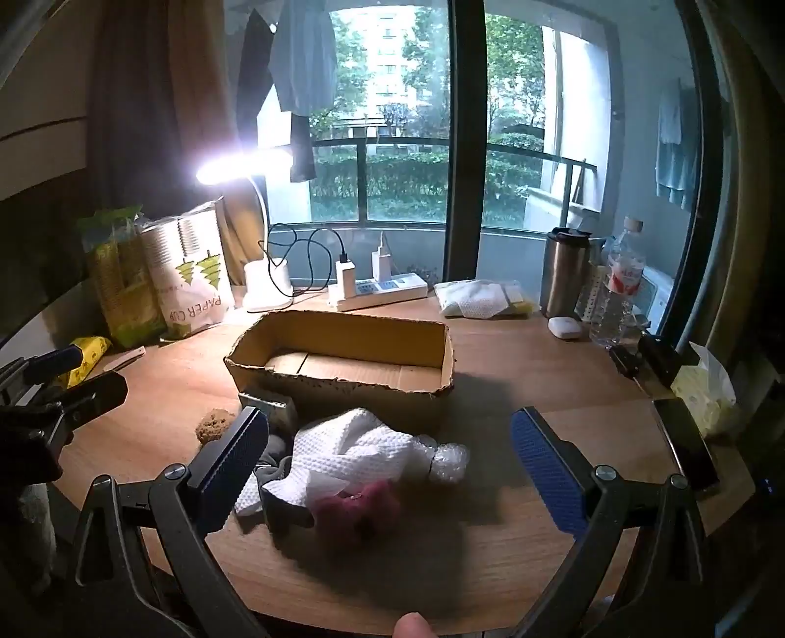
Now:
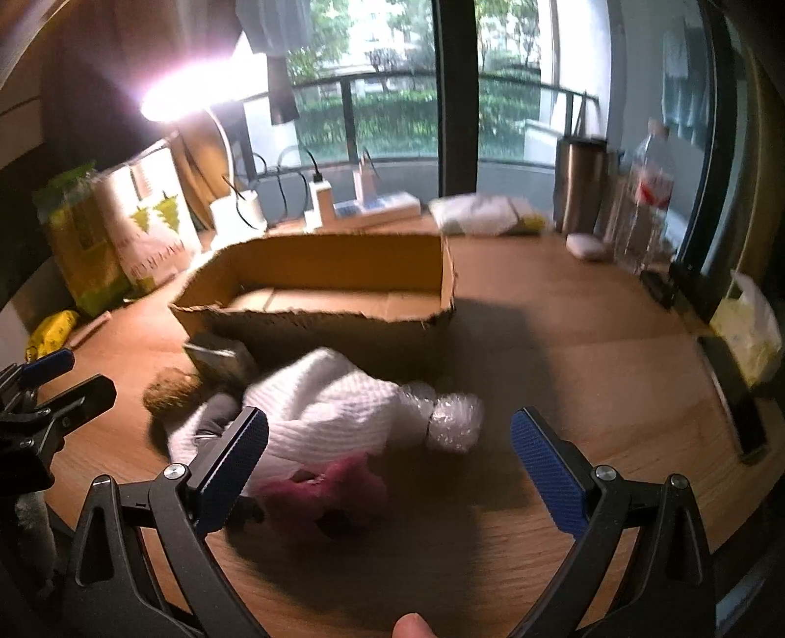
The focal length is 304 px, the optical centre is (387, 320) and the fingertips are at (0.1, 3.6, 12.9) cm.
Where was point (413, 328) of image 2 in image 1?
[422, 397]
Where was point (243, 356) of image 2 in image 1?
[290, 408]
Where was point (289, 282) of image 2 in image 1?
[320, 350]
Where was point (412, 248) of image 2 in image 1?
[421, 333]
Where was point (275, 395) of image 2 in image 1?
[324, 439]
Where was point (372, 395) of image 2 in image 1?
[396, 442]
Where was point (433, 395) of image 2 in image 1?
[435, 444]
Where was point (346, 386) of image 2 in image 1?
[377, 435]
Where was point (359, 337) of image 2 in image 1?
[383, 402]
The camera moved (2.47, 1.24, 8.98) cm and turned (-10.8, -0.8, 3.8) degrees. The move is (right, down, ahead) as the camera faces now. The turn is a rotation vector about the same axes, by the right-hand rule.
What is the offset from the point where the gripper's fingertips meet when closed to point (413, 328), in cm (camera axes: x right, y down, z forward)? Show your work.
Match in image 1: (422, 397)
Lens distortion: too large to triangulate
Depth ~ 20.5 cm
Right of the camera = (x - centre x) * depth / focal length = (413 - 387) * 20.5 / 304 = 1.8 cm
Down from the camera = (y - centre y) * depth / focal length = (328 - 320) * 20.5 / 304 = 0.5 cm
Offset = (right, down, depth) - fingertips = (1.8, 0.5, 20.5) - (0.1, 3.6, 12.9) = (1.7, -3.1, 7.6) cm
Between the fingers? no
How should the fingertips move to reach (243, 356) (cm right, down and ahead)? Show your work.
Match in image 1: (290, 408)
Lens distortion: too large to triangulate
Depth ~ 22.8 cm
Right of the camera ~ -11.9 cm
Down from the camera ~ 2.9 cm
Offset = (right, down, depth) - fingertips = (-11.9, 2.9, 22.8) - (0.1, 3.6, 12.9) = (-12.0, -0.7, 9.9) cm
Between the fingers? no
